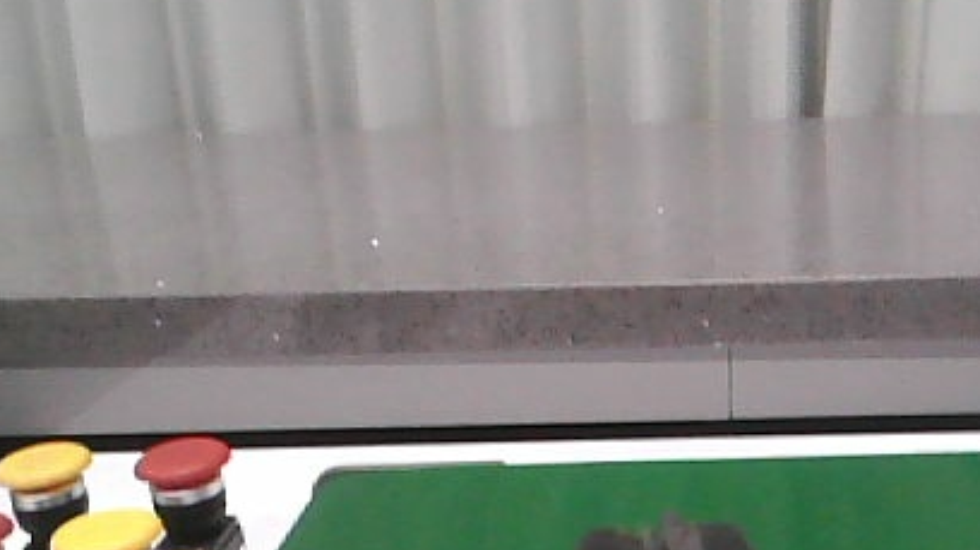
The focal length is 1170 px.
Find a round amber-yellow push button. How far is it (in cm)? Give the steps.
Position in the image: (104, 541)
Edge pixels: (51, 539), (154, 539)
Size in the image = 154 - 51 = 103 px
True size: about 3.7 cm
Depth = focal length * true size / size in the image = 1170 * 3.7 / 103 = 42.0 cm
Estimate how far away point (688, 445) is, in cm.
66.6
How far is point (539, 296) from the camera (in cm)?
65.1
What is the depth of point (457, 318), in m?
0.658
